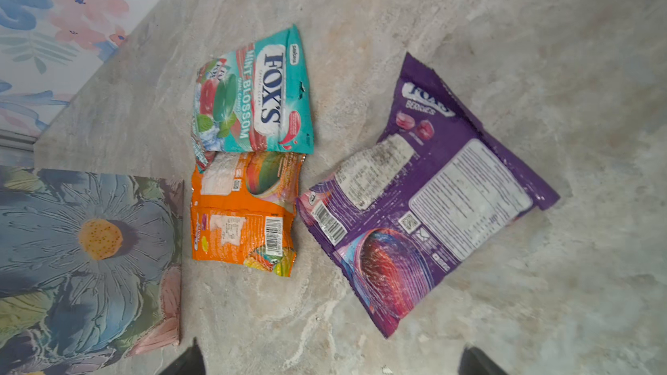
A lid slides in horizontally and hides the purple packet near (412, 203) only after hiding the teal packet near (253, 107). From which side of the image does it enter: left or right?

Left

Which direction, left or right, do you sweep the purple packet near (412, 203) to get it closer to the gripper, as the camera sees it?

Left

